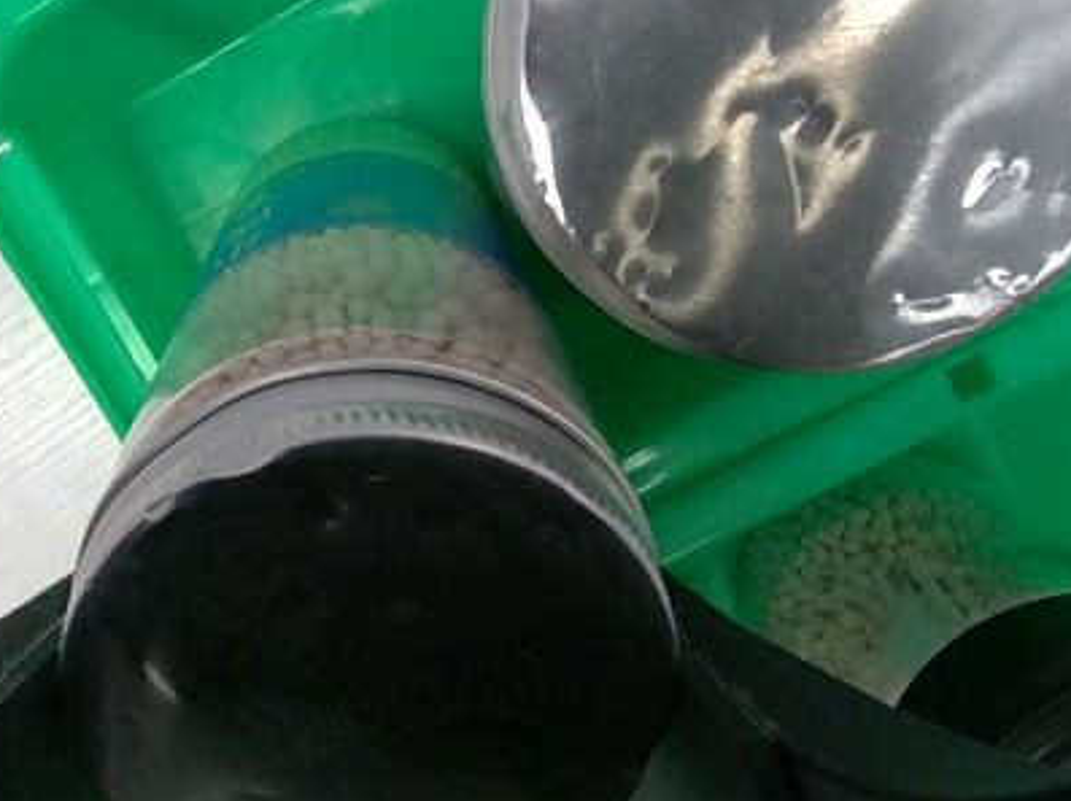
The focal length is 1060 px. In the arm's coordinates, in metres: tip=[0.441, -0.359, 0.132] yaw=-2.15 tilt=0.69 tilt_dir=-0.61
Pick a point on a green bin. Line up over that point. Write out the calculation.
Green bin: pixel (44, 33)
Spot straight below the gripper: (385, 560)
Offset right in the picture ≈ -0.052 m
Offset up in the picture ≈ 0.076 m
Picture right, in the arm's axes = (cos(yaw), sin(yaw)) = (cos(-2.15), sin(-2.15)) = (-0.547, -0.837)
Picture up, in the arm's axes = (-sin(yaw), cos(yaw)) = (0.837, -0.547)
Move = offset right * picture right + offset up * picture up = -0.052 * (-0.547, -0.837) + 0.076 * (0.837, -0.547) = (0.092, 0.002) m
Goal = tip + move = (0.441, -0.359) + (0.092, 0.002) = (0.533, -0.357) m
Distance to move = sqrt(0.092^2 + 0.002^2) = 0.092 m
Lined up already (within 0.02 m)? 0.092 >= 0.02, so no
